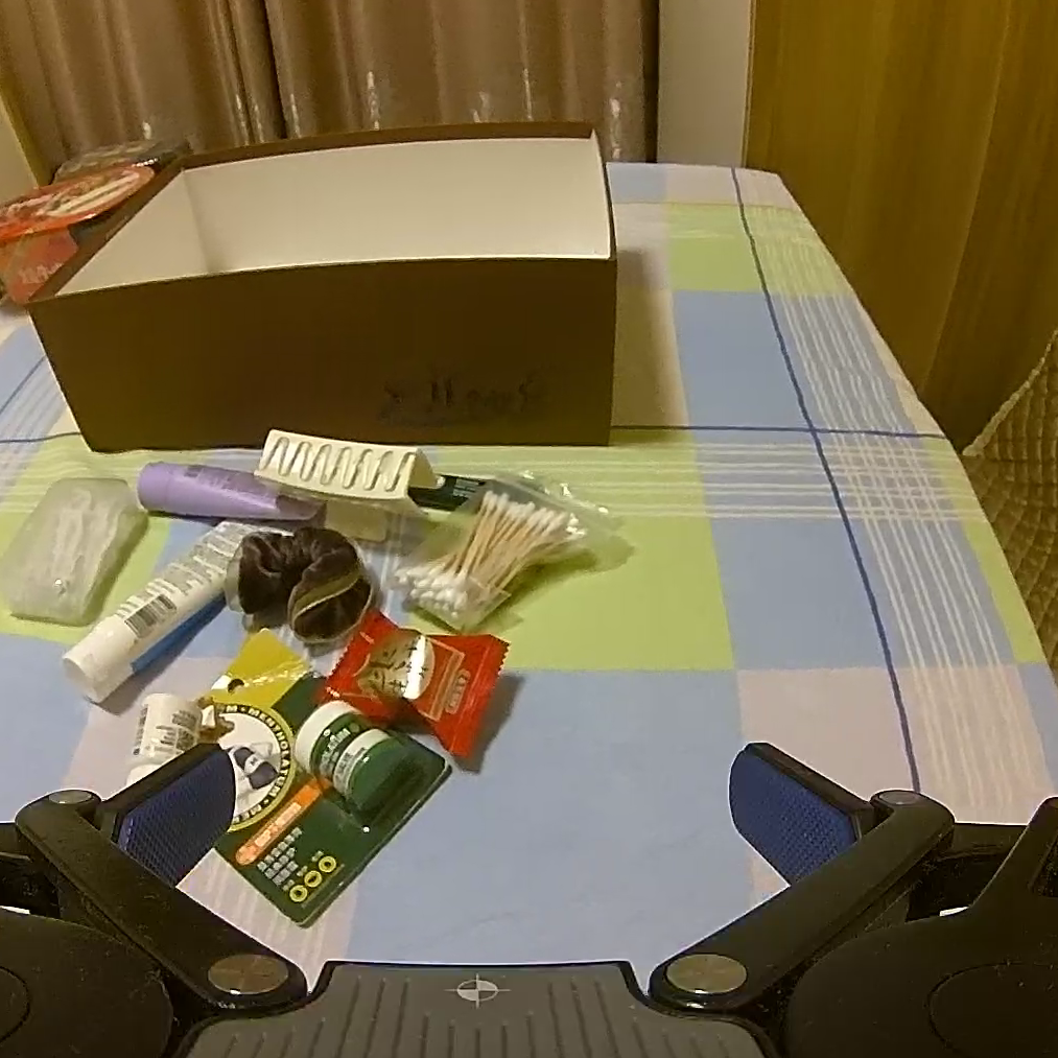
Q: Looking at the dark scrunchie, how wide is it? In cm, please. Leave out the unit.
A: 6.5
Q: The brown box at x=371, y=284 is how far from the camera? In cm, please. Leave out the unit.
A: 37.1
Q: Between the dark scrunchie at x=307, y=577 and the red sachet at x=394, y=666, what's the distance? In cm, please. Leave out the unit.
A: 6.4
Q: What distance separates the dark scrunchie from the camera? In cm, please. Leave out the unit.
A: 34.0
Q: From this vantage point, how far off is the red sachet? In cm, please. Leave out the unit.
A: 30.8
